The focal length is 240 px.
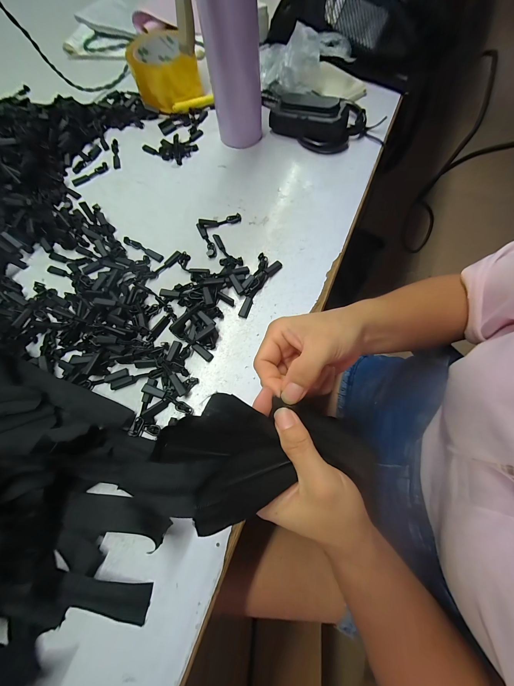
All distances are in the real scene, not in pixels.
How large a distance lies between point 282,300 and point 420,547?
11.33 inches

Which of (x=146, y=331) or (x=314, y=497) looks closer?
(x=314, y=497)

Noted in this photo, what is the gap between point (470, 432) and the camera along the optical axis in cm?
18.2

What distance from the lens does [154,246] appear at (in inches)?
11.91

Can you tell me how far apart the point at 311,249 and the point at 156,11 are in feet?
2.65

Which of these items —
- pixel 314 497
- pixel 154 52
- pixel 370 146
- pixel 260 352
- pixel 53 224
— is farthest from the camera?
pixel 154 52

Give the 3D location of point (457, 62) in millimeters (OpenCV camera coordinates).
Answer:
(323, -451, 383)

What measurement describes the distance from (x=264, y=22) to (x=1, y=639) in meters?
0.84

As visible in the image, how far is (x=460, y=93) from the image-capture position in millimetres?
432

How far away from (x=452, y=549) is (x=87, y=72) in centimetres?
88.3

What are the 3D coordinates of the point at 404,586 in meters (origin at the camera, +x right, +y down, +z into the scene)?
(0.101, 0.167, 0.163)

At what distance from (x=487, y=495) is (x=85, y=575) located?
30.2 cm

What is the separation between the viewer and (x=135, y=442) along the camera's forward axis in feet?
0.74

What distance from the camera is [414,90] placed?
38.5 centimetres

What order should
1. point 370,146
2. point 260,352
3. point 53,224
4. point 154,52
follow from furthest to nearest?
point 154,52 > point 370,146 > point 53,224 > point 260,352

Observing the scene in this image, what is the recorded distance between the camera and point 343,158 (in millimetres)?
338

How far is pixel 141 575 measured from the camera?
19.5cm

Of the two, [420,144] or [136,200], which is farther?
[420,144]

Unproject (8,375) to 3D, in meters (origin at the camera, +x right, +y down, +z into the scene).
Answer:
(-0.237, 0.031, 0.227)

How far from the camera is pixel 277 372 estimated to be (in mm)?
193

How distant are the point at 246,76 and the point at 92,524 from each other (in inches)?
20.22

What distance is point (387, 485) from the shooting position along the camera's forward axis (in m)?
0.28

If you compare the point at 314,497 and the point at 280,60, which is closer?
the point at 314,497
